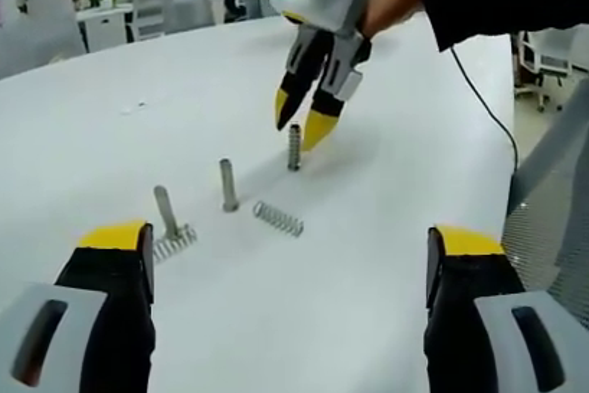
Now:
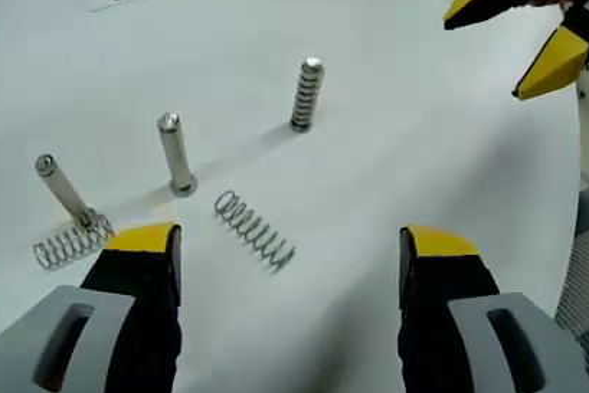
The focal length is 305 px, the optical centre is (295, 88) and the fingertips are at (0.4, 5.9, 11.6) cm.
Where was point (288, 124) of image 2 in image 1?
[286, 167]
